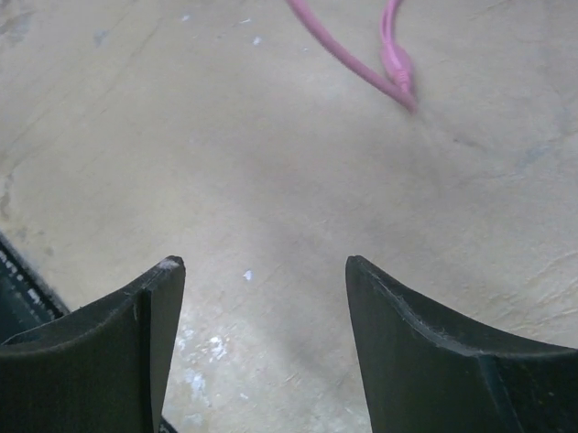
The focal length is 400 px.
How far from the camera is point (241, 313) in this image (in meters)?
0.23

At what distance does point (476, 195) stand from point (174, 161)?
191mm

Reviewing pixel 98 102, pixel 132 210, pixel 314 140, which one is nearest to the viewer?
pixel 314 140

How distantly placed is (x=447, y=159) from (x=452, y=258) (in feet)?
0.18

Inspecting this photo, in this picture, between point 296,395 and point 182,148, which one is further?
point 182,148

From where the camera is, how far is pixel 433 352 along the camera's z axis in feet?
0.24

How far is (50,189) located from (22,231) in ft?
0.13

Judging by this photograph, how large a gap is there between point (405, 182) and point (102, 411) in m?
0.19

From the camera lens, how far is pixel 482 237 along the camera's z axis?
8.09 inches

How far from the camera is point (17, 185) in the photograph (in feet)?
1.04

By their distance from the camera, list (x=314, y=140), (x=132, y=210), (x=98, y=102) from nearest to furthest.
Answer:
(x=314, y=140), (x=132, y=210), (x=98, y=102)

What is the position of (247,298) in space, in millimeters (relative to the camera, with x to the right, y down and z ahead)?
(-25, 49, 233)

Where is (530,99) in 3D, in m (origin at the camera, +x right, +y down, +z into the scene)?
(0.128, -0.062, 0.217)

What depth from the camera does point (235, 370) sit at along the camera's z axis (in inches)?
8.80

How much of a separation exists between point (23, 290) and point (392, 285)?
0.932ft

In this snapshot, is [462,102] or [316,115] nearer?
[462,102]

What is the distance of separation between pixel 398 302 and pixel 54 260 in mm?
274

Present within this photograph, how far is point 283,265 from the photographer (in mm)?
232

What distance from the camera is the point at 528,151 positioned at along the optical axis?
8.27 inches

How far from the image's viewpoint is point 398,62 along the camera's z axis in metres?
0.24

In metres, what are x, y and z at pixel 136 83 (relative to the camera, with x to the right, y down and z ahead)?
(-0.120, -0.104, 0.306)

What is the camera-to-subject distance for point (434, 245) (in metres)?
0.21

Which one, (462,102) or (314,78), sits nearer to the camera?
(462,102)
